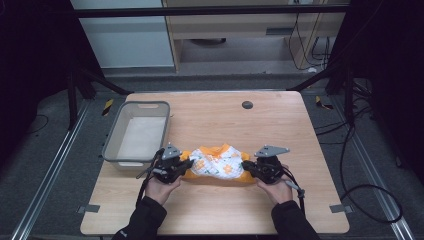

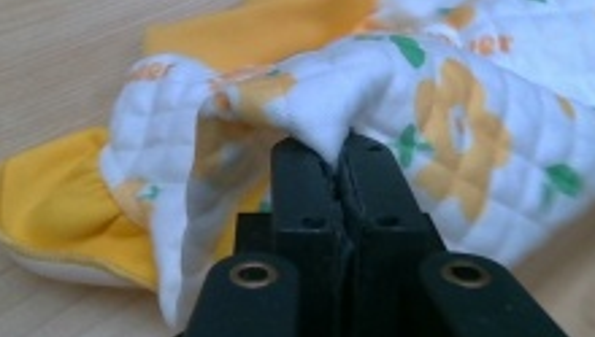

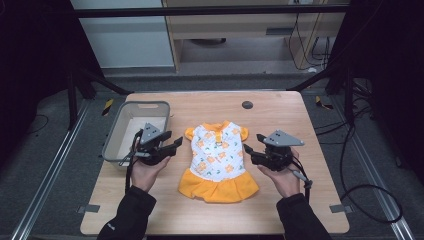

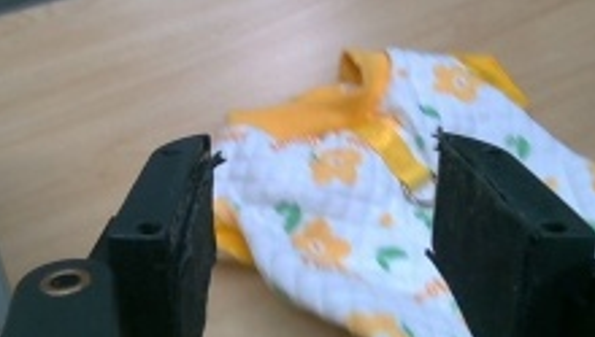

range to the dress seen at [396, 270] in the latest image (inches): 10.0
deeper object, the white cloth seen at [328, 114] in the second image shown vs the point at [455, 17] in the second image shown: point at [455, 17] in the second image shown
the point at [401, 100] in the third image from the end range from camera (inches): 4.9
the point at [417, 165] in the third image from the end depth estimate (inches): 4.8
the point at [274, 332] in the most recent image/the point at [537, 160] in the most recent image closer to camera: point at [274, 332] in the most recent image
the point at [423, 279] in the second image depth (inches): 2.8
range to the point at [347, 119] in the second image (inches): 4.4
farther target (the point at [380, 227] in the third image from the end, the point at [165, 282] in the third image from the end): point at [165, 282] in the third image from the end
